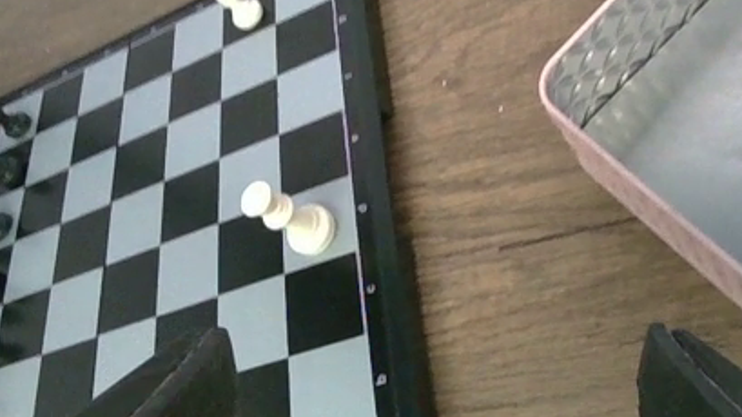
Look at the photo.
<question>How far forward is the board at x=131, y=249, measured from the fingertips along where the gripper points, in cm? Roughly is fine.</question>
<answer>Approx. 18cm.</answer>
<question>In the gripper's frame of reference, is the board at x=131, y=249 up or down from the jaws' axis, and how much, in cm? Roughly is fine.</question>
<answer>Shift 11cm down.</answer>
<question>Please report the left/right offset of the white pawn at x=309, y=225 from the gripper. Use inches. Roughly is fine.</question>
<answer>Best guess: 2in to the left.</answer>
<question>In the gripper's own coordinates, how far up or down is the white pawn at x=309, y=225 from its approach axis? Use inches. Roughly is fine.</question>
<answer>Shift 3in down.</answer>
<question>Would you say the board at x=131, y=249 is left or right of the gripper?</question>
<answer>For the board at x=131, y=249, it's left.</answer>
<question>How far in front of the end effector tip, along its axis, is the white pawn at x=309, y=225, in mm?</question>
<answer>147mm or so.</answer>
